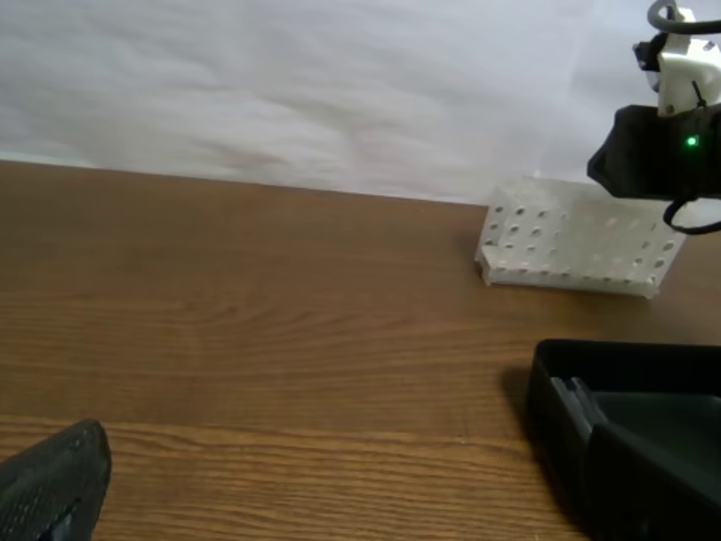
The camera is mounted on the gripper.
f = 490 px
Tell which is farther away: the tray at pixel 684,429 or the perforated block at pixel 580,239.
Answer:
The perforated block.
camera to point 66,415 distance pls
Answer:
~28.4 cm.
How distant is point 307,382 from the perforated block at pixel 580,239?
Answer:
~30.2 cm.
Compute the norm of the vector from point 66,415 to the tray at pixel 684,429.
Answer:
~40.9 cm.
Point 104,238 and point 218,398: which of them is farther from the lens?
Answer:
Point 104,238.
